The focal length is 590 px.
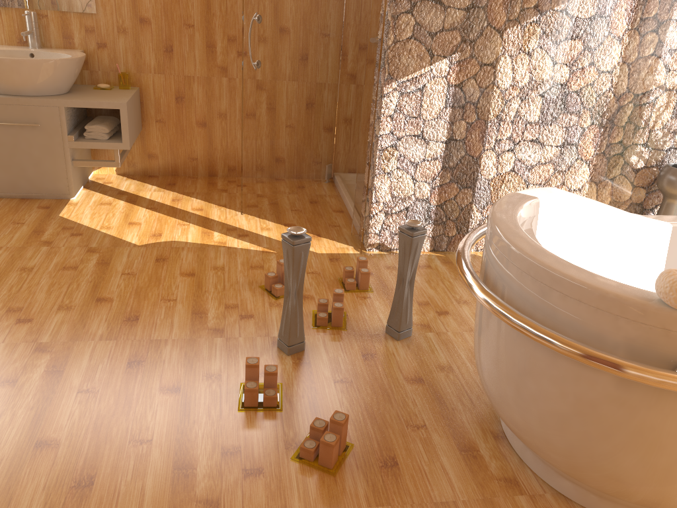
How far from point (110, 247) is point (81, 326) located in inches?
28.4

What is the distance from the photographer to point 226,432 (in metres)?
1.76

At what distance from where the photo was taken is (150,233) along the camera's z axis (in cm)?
305

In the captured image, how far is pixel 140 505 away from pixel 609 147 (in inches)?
105

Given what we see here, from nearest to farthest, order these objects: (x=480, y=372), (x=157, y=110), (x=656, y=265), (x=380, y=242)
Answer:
(x=480, y=372)
(x=656, y=265)
(x=380, y=242)
(x=157, y=110)

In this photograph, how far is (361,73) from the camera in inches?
152

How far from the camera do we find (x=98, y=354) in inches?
81.5

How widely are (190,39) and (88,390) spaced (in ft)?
8.07

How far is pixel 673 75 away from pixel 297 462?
8.49ft

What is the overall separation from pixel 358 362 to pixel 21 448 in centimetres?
110

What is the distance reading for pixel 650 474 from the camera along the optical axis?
138 cm

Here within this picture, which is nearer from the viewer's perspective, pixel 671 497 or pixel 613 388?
pixel 613 388

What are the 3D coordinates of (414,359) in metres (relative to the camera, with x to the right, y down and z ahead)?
(0.28, 0.39, 2.19)

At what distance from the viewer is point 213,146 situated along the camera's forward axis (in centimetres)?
390

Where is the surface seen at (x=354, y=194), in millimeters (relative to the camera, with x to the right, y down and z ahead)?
(101, -385, 3817)

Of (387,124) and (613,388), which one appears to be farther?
(387,124)

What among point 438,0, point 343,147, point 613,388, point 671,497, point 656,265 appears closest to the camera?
point 613,388

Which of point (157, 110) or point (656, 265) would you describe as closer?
point (656, 265)

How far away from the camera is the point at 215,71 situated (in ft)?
12.2

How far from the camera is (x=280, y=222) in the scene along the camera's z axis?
3323 millimetres

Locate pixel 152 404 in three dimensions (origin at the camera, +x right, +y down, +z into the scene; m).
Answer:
(-0.59, 0.47, 1.85)

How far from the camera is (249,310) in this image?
242 centimetres

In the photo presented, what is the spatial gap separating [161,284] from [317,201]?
4.54 feet
